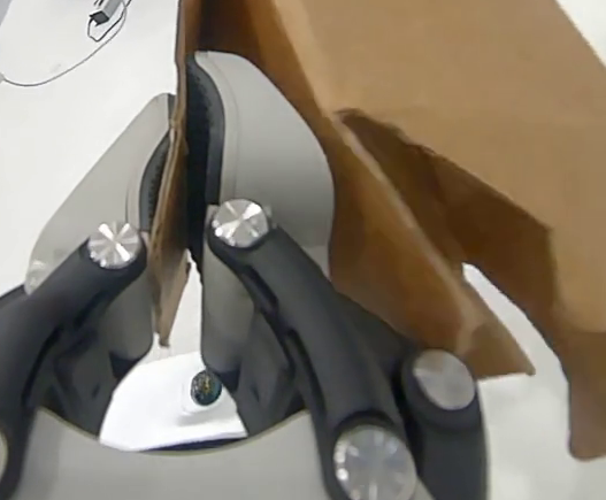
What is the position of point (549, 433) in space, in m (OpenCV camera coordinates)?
(0.116, 0.084, 0.331)

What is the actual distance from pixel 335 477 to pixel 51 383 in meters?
0.036

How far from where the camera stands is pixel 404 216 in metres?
0.105

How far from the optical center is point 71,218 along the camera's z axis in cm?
8.8

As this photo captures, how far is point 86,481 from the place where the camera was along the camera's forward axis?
0.060m

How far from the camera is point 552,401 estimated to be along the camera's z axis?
336mm

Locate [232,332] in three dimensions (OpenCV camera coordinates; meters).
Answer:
(-0.010, 0.013, 0.092)

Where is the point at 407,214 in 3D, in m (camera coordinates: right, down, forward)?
(0.018, -0.007, 0.106)

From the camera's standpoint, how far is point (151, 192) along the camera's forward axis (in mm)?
101

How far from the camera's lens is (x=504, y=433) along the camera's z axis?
1.117ft

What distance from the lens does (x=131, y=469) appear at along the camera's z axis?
61 millimetres

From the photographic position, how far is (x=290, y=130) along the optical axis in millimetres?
101

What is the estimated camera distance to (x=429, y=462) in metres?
0.073

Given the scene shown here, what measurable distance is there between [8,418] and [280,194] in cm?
5.5

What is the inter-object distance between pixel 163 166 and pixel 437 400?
2.29 inches
